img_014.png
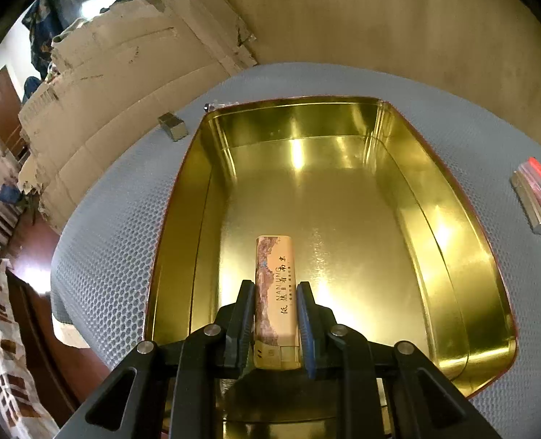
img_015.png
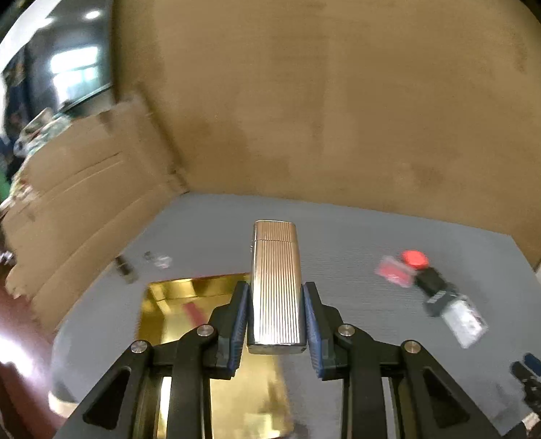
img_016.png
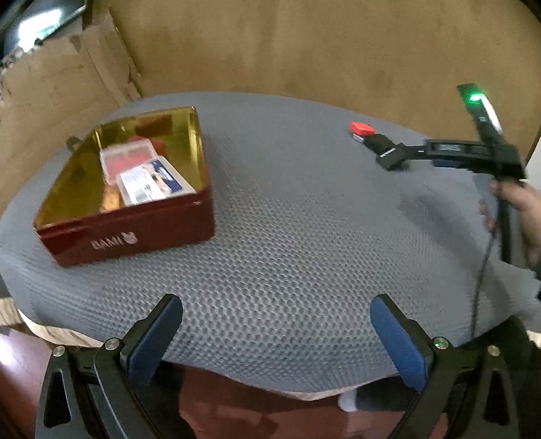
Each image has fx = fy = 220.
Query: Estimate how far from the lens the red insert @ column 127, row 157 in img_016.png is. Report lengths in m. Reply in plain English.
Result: 0.209 metres, roughly.
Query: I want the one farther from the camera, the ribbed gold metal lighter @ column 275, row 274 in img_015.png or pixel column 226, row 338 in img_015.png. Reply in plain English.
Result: It's the ribbed gold metal lighter @ column 275, row 274 in img_015.png.
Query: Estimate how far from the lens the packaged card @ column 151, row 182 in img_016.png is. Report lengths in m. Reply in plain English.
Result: I'd say 0.178 metres.
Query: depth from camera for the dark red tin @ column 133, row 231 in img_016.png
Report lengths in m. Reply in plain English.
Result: Maybe 0.149 metres.
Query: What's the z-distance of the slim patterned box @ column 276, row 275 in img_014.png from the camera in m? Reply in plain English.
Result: That's 0.117 metres.
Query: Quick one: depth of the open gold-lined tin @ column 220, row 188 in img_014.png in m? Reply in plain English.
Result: That's 0.187 metres.
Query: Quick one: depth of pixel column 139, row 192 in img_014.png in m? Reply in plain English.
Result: Depth: 0.206 metres.
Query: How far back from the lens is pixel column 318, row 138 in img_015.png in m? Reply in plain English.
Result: The camera is 0.481 metres from pixel column 318, row 138 in img_015.png.
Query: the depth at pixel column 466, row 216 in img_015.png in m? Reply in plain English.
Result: Looks like 0.479 metres.
